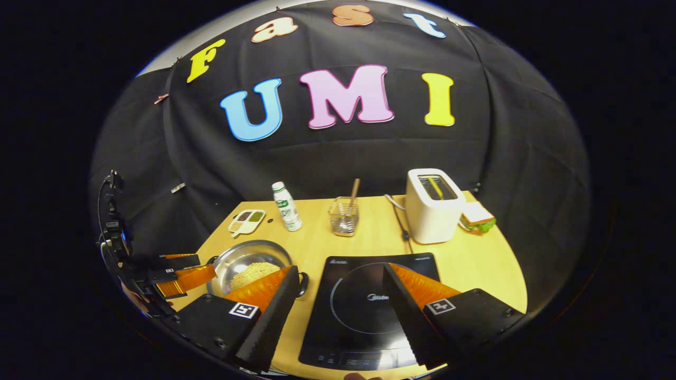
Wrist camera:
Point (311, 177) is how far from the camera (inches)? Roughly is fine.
That's 33 inches.
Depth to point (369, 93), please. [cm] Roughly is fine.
It's roughly 60 centimeters from the lens.
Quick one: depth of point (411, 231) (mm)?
I'd estimate 491 millimeters.
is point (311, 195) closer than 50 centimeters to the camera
No.
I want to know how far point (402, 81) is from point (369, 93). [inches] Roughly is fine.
The distance is about 7 inches.
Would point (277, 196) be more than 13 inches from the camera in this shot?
Yes.
